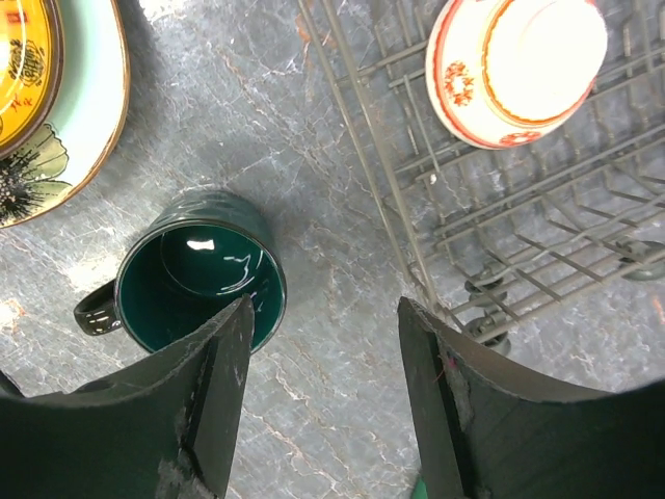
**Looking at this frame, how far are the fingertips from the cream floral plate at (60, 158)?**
0.188 meters

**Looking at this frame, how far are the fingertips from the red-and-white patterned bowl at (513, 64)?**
0.181 meters

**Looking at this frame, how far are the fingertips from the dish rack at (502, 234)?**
0.240 meters

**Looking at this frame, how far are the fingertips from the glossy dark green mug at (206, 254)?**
0.166 meters

